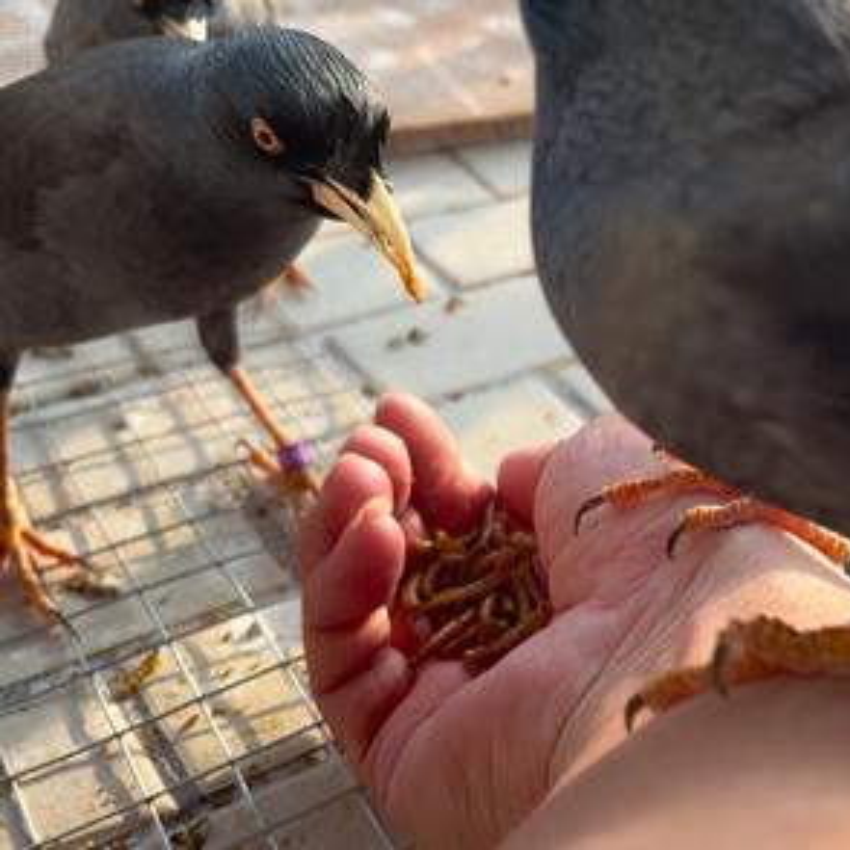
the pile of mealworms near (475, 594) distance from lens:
37 centimetres
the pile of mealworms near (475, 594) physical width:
3 centimetres
